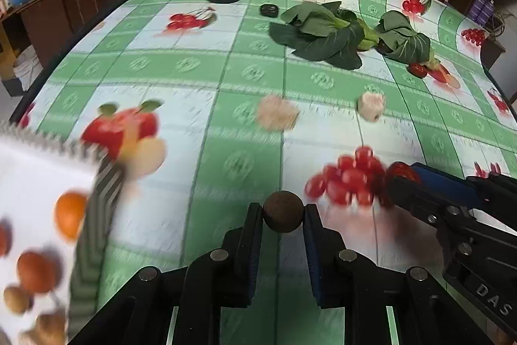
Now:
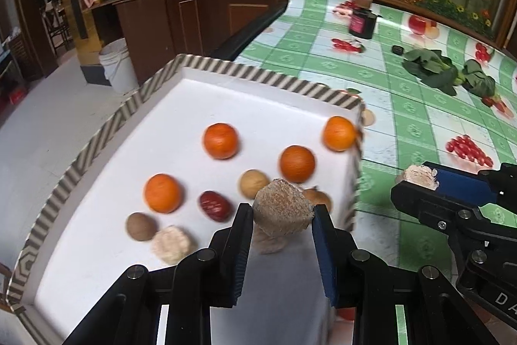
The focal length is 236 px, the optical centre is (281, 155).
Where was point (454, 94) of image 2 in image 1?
[356, 65]
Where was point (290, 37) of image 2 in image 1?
[118, 29]
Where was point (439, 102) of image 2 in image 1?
[319, 87]
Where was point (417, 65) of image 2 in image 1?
[293, 29]
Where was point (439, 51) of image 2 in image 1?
[337, 4]
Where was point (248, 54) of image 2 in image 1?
[55, 76]
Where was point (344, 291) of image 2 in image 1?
on the gripper
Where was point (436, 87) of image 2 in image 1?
[322, 60]
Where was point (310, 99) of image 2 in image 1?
[59, 156]
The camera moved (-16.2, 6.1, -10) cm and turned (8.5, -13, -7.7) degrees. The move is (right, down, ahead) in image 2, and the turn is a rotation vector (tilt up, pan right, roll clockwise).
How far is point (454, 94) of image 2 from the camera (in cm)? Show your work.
Match in image 1: (356, 65)
Lens distortion: too large to triangulate
Estimated depth ~ 33.5 cm
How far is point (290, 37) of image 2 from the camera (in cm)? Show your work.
Match in image 1: (118, 29)
Lens distortion: too large to triangulate
Estimated depth ~ 40.6 cm
